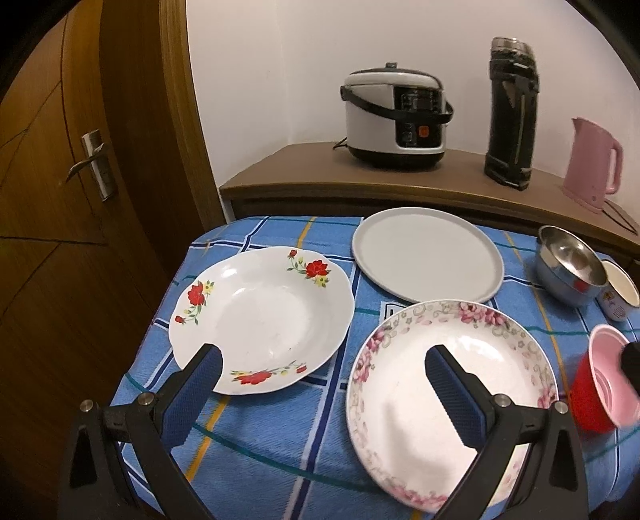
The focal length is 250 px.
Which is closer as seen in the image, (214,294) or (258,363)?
(258,363)

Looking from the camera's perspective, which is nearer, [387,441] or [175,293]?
[387,441]

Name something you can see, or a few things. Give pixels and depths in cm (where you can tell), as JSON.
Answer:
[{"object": "red-flower plate", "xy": [262, 320], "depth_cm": 23.5}, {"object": "pink-flower plate", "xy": [410, 393], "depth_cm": 16.3}, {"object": "small white bowl", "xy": [620, 288]}, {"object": "grey plate", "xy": [427, 260], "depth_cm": 28.4}, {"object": "worktop", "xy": [280, 432], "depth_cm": 15.2}, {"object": "pink bowl", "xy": [604, 384]}]

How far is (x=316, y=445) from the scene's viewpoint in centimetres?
14.3

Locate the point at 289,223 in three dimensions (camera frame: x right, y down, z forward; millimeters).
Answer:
(-51, -80, 374)

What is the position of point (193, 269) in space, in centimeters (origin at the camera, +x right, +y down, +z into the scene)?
(-18.2, -0.8, 31.2)

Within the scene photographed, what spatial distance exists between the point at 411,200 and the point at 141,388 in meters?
0.447

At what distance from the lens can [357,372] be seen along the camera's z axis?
0.529 feet

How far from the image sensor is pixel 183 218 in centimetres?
41.1

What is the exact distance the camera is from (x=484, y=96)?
18.37 inches

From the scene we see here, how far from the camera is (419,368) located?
178 mm

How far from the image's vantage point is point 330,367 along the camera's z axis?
0.636ft

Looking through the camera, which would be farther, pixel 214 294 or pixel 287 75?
pixel 287 75

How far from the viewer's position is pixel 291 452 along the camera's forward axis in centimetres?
14.0

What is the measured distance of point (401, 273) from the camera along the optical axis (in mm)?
271

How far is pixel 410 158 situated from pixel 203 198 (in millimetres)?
389

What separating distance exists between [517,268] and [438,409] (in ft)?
0.767

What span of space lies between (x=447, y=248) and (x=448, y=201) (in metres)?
0.111
